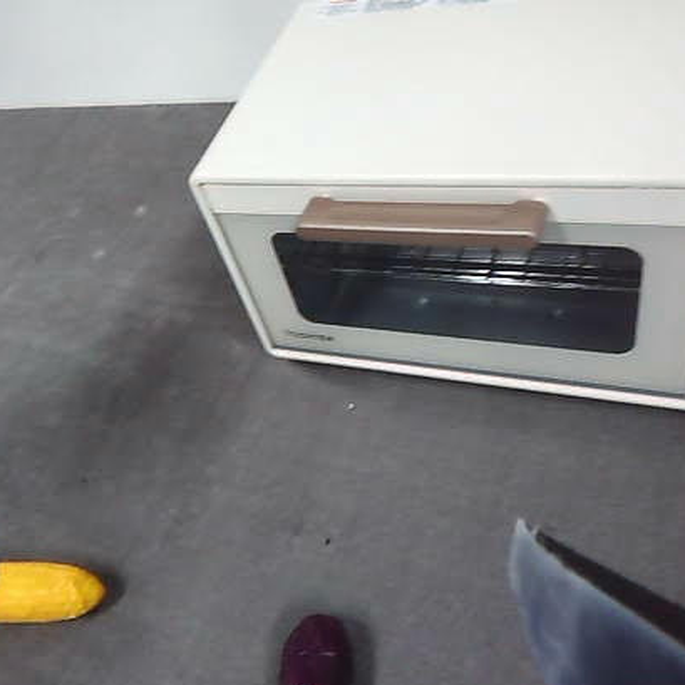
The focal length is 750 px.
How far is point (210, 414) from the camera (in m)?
0.61
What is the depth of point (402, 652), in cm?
45.5
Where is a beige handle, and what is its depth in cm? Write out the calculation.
Position in the image: (340, 221)
Edge pixels: (300, 220), (543, 224)
Apparent size = sqrt((543 - 300)^2 + (224 - 220)^2) = 243 px
True size: about 12.9 cm
Depth = focal length * true size / apparent size = 750 * 12.9 / 243 = 39.8 cm
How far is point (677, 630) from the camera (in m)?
0.10
